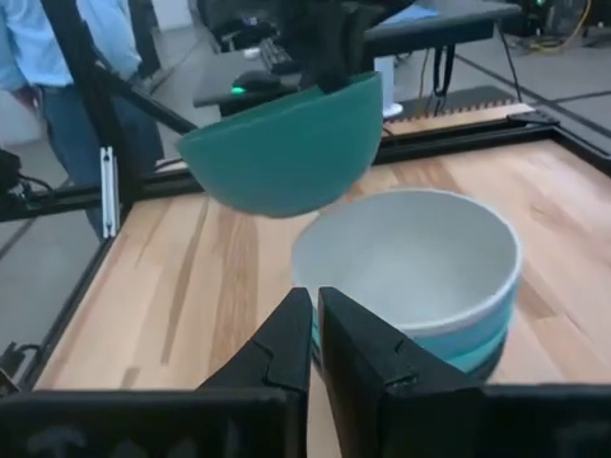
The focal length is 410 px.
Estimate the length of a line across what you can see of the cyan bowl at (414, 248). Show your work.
Real size ≈ 15.0 cm
Edge pixels: (317, 218), (514, 305)
Size in the image = √((514 − 317)² + (305 − 218)²) = 215 px
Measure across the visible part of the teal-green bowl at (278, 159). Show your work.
Real size ≈ 12.7 cm
Edge pixels: (203, 187), (383, 124)
Size in the image = √((383 − 203)² + (187 − 124)²) = 191 px
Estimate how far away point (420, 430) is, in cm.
4.9
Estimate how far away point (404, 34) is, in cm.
94.2
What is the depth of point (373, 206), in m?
0.345
